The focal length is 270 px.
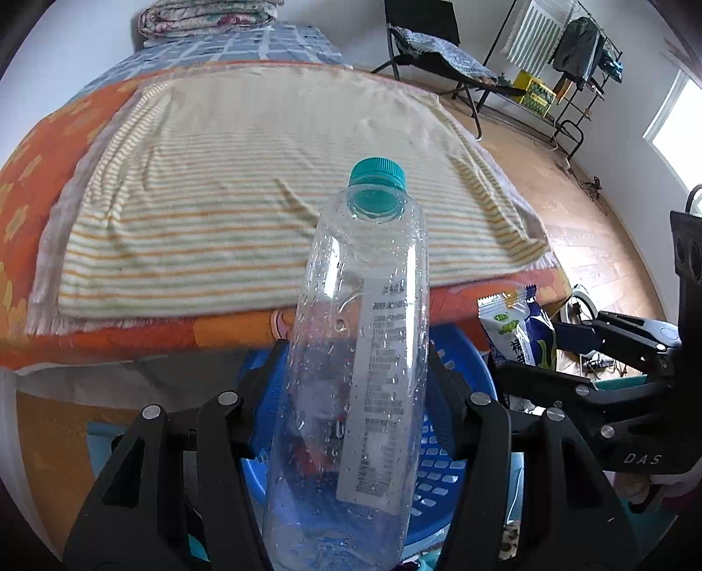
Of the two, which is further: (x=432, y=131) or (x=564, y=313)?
(x=564, y=313)

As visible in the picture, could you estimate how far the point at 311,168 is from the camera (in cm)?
24.8

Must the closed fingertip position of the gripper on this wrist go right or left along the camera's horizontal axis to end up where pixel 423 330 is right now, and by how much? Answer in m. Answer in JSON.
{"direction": "right", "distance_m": 0.027}

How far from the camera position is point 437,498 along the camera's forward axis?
190 millimetres

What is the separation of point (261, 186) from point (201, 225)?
6.5 centimetres

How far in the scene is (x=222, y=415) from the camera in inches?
2.56

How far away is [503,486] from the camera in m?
0.040

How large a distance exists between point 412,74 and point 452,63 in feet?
2.772

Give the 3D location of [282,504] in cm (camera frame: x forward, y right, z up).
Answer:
(6.7, -2.4, -7.9)

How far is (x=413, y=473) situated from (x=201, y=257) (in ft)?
0.611

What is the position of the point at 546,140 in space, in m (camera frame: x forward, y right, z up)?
(1.920, 1.936, 1.365)

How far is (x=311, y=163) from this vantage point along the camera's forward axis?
252mm

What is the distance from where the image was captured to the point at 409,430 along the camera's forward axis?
0.261 feet

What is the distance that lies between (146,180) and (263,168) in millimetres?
121

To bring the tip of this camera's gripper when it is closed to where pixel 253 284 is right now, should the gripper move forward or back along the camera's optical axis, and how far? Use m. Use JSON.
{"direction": "forward", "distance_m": 0.048}

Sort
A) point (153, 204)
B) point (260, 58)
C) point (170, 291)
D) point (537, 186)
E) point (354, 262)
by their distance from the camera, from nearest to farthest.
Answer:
point (354, 262), point (170, 291), point (153, 204), point (260, 58), point (537, 186)

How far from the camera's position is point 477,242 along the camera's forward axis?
266mm

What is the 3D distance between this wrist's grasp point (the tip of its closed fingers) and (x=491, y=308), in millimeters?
79

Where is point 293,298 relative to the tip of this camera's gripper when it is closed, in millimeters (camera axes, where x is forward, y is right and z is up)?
(51, -40, 21)

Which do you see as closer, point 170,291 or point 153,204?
point 170,291

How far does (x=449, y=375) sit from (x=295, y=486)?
68 mm

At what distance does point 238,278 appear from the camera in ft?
0.581

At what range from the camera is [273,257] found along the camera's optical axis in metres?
0.192

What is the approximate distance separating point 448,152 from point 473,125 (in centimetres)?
137.7

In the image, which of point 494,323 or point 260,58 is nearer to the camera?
point 494,323

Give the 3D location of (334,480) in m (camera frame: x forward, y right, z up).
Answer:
(0.069, -0.006, -0.065)

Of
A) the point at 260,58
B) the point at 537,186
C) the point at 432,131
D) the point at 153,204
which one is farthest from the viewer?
the point at 537,186
